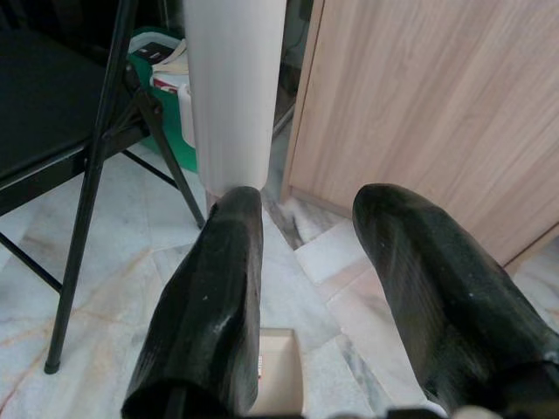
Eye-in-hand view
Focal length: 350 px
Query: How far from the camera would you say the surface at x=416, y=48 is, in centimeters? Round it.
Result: 58
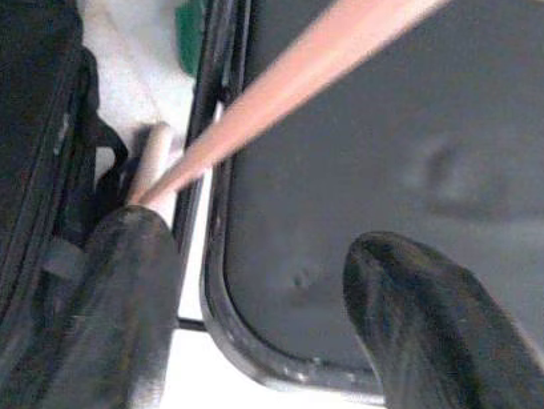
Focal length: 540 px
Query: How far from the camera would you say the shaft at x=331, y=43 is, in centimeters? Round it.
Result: 16
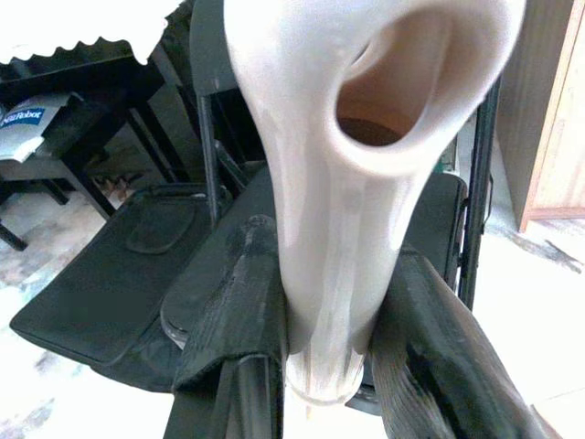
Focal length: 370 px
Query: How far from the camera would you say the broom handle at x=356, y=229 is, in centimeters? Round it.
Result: 6
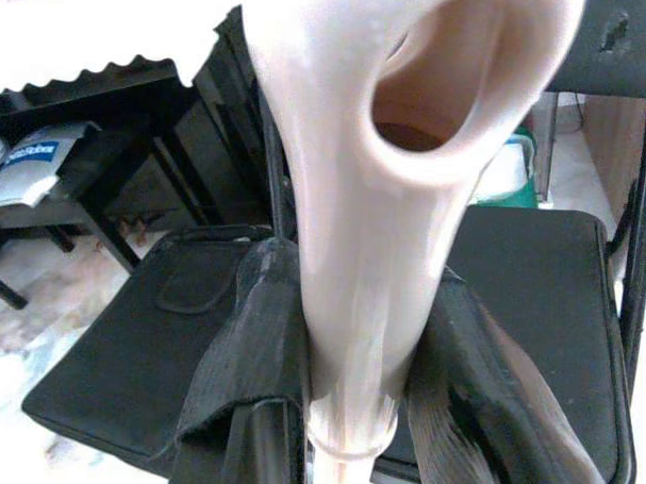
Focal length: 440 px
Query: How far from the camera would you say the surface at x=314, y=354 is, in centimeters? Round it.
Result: 8
